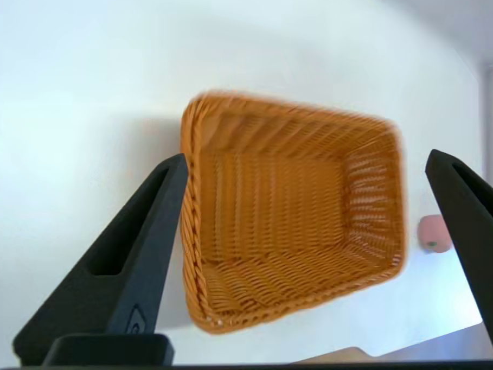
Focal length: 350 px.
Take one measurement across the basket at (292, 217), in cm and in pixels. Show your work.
Physical span ~ 19.6 cm
Edge pixels: (285, 102), (297, 310)
Apparent span = sqrt((297 - 285)**2 + (310 - 102)**2) = 208 px
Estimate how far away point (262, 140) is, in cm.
37.4
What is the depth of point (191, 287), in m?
0.264
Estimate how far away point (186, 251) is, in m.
0.265
